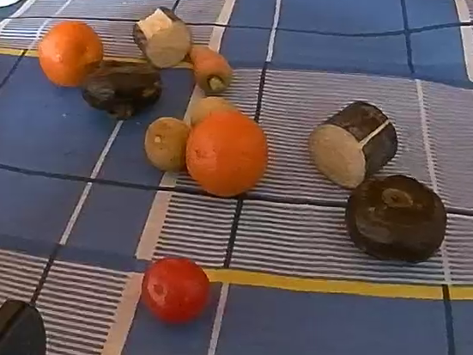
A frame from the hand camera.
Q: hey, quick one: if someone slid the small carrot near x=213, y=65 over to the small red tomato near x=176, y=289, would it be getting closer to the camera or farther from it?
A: Closer
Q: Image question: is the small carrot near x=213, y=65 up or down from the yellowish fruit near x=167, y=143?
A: Up
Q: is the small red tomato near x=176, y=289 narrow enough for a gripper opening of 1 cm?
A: Nope
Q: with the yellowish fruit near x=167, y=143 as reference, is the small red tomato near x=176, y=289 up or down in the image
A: Down
